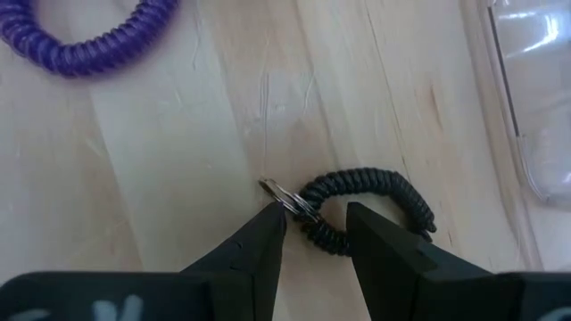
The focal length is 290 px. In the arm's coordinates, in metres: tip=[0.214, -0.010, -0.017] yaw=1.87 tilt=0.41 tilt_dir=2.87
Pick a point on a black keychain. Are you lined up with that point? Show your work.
Black keychain: pixel (364, 181)
Where the gripper would land: (315, 212)
Offset right in the image ≈ 0.018 m
Offset up in the image ≈ 0.011 m
Image right, in the arm's axes = (cos(yaw), sin(yaw)) = (cos(1.87), sin(1.87)) = (-0.295, 0.956)
Image up, in the arm's axes = (-sin(yaw), cos(yaw)) = (-0.956, -0.295)
Move = offset right × image right + offset up × image up = 0.018 × (-0.295, 0.956) + 0.011 × (-0.956, -0.295) = (-0.016, 0.014) m
Target = tip + move = (0.214, -0.010) + (-0.016, 0.014) = (0.198, 0.004) m
Length of the move = √((-0.016)² + 0.014²) = 0.021 m
Lined up (within 0.02 m)? 0.021 ≥ 0.02, so no
